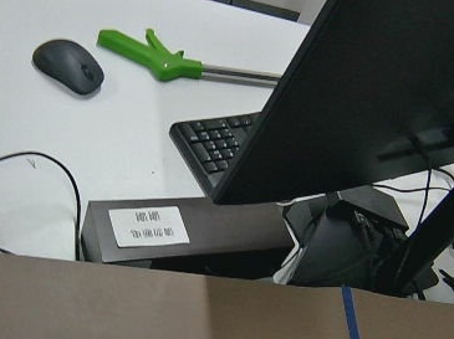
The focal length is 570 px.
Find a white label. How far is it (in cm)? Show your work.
Position in the image: (141, 227)
Edges: (114, 228), (183, 225)
Apparent size = √((183 − 114)² + (228 − 225)²) = 69 px
Physical size ≈ 7.6 cm
Distance = focal length × physical size ÷ apparent size = 570 × 7.6 ÷ 69 = 62.8 cm
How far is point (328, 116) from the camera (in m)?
0.50
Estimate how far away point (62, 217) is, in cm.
66.7
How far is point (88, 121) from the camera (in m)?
0.78
